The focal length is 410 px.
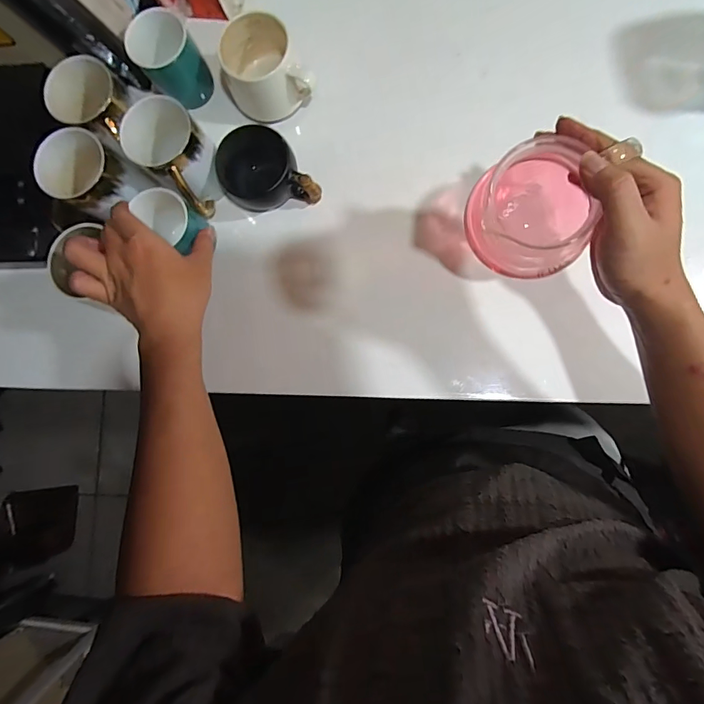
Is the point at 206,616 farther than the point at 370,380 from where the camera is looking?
No

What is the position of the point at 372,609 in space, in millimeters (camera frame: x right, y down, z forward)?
(13, 155, 265)

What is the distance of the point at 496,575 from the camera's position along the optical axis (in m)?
0.250

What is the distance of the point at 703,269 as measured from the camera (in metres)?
0.430

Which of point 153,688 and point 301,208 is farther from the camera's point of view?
point 301,208

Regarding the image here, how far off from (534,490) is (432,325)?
19.4 centimetres

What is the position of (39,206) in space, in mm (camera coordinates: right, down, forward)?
(-348, -165, 464)

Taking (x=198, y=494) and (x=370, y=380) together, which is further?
(x=370, y=380)

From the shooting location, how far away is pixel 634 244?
0.825 ft

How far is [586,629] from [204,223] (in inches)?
18.28

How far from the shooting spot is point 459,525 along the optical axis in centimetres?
32.6

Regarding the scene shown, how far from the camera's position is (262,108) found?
45.0 centimetres

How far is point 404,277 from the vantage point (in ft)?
1.521

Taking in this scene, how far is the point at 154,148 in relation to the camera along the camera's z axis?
43.0 cm

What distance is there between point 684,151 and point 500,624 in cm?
49.2

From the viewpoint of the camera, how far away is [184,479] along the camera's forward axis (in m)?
0.332

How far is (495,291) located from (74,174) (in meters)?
0.458

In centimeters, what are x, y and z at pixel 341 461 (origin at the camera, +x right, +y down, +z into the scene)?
(-1.3, 15.4, 61.5)

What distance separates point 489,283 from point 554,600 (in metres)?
0.298

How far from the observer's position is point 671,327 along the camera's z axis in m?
0.276

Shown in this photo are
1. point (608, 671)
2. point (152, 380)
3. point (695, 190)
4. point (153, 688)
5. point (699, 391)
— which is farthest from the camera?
point (695, 190)

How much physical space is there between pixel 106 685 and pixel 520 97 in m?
0.666

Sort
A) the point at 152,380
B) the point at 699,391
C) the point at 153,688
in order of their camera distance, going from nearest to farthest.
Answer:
the point at 153,688 → the point at 699,391 → the point at 152,380
